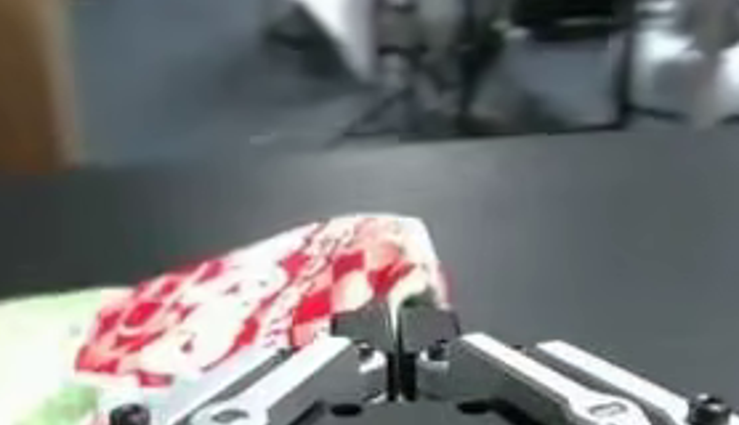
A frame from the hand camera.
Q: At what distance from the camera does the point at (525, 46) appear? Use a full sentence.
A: In camera coordinates, the point at (525, 46) has a depth of 12.6 feet.
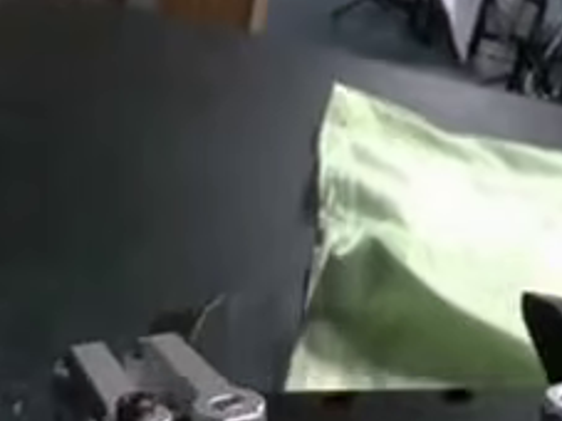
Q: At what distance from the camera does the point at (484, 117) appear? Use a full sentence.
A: In camera coordinates, the point at (484, 117) has a depth of 1.7 feet.
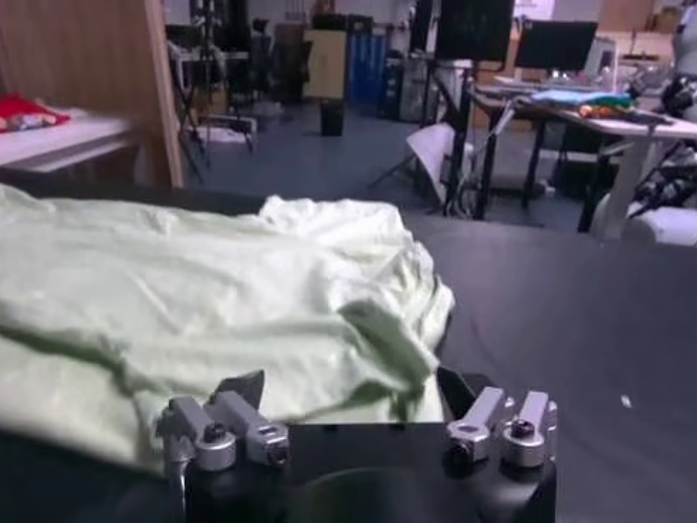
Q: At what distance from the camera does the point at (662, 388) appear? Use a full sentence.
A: In camera coordinates, the point at (662, 388) has a depth of 1.0 feet.
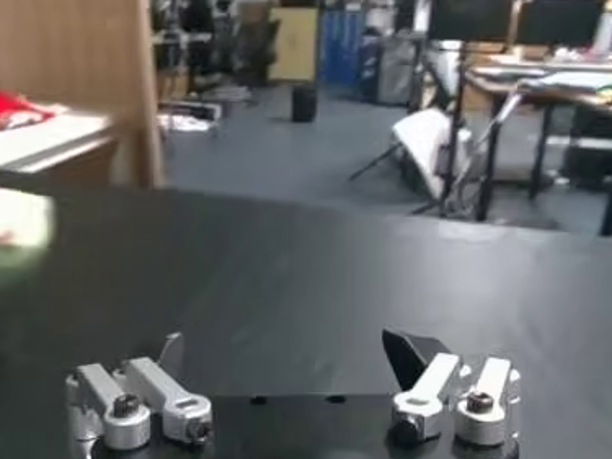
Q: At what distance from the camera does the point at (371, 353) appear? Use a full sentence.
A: In camera coordinates, the point at (371, 353) has a depth of 1.3 feet.
